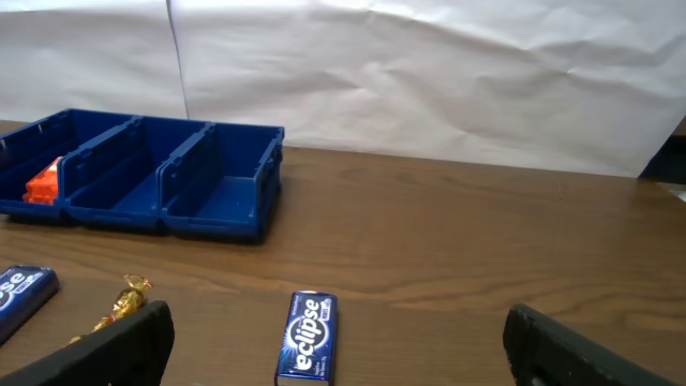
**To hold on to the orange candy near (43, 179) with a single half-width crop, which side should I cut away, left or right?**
Right

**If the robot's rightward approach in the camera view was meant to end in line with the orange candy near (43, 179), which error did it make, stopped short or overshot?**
Overshot

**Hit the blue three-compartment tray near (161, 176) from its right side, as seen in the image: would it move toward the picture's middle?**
No

